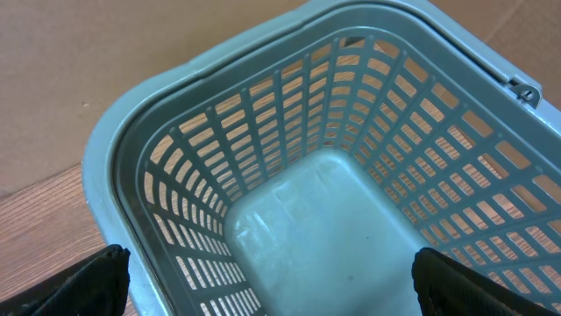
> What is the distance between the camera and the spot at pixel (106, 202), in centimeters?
About 17.5 centimeters.
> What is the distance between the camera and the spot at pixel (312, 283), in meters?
Depth: 0.393 meters.
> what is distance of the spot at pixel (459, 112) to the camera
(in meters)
0.248 meters, roughly.
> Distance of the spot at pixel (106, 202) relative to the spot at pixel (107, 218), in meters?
0.010 meters or so.
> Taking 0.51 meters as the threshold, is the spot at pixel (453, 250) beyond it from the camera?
nope
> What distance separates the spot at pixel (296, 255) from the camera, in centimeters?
40.8 centimeters or so.
